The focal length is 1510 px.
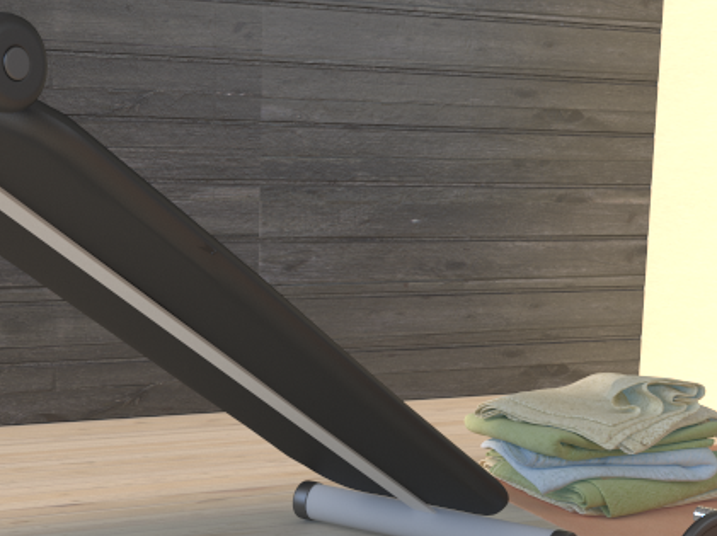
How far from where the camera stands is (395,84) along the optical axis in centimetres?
343

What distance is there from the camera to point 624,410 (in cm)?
268

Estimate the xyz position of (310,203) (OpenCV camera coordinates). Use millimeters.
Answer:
(-104, -141, 3376)

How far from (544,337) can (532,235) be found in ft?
0.84

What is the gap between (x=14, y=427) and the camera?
3.13 meters

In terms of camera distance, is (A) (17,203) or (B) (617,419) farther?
(B) (617,419)

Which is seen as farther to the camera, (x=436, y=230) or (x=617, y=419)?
(x=436, y=230)

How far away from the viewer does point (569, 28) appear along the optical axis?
3606mm

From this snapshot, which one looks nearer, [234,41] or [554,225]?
[234,41]

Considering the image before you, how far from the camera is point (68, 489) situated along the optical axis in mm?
2654

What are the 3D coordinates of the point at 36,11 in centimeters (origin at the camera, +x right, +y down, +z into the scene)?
(-63, -50, 308)

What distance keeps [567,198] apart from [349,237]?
1.91ft

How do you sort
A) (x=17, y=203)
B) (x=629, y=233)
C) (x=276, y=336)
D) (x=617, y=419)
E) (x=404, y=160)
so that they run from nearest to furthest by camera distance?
(x=17, y=203) < (x=276, y=336) < (x=617, y=419) < (x=404, y=160) < (x=629, y=233)

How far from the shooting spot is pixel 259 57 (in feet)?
10.8

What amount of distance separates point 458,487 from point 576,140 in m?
1.69

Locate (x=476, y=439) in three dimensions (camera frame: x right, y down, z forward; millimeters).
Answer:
(246, 360, 3136)

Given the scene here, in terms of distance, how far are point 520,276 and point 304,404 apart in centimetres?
173

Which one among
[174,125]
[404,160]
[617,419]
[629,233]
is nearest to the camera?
[617,419]

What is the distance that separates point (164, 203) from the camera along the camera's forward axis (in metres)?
1.52

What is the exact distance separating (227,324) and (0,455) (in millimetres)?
1295

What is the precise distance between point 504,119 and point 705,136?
1.57ft

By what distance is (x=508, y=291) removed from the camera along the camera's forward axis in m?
3.62

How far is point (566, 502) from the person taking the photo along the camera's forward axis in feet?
8.45
